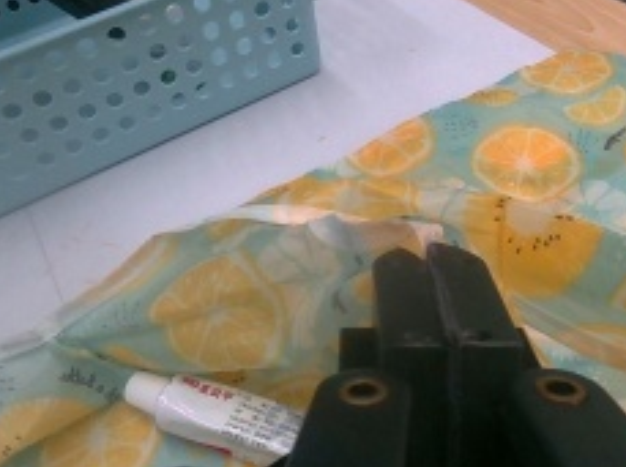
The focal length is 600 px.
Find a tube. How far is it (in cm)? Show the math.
Pixel: (217, 413)
Endpoints: (200, 443), (220, 383)
Apparent span = √((220 − 200)² + (443 − 383)²) = 63 px
True span ≈ 2.2 cm
Distance from the camera = focal length × true span ÷ apparent span = 600 × 2.2 ÷ 63 = 21.0 cm
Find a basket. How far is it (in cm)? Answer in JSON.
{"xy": [69, 58], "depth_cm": 27.5}
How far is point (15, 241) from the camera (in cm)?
30.4
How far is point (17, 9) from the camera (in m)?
0.425
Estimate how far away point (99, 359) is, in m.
0.221
